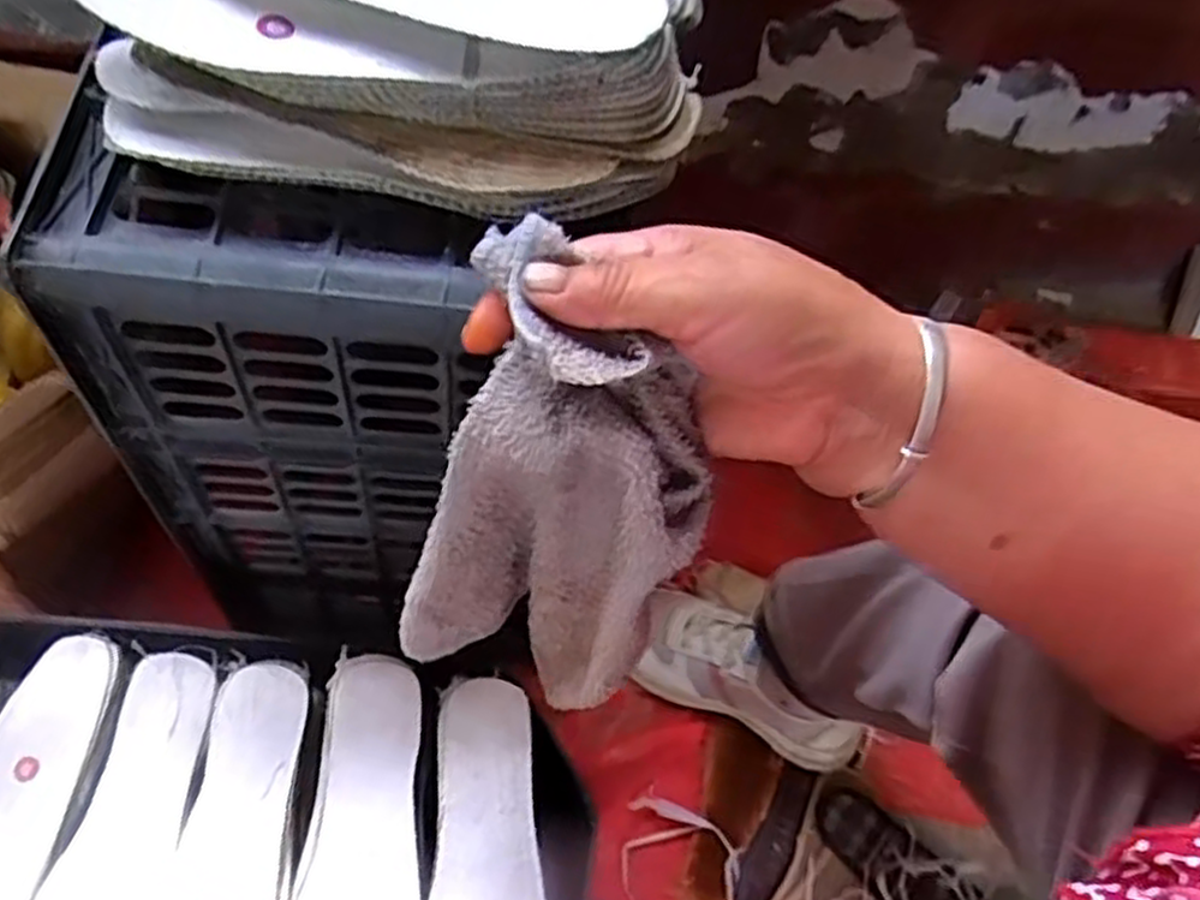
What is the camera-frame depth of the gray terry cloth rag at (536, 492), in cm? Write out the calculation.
Edges: (533, 214), (443, 661)
Physical size parallel to the image plane ≈ 17.5 cm
Size in the image = √((533 − 443)² + (661 − 214)²) = 456 px
Focal length ≈ 890 px
Depth = focal length × physical size / size in the image = 890 × 17.5 / 456 = 34.2 cm
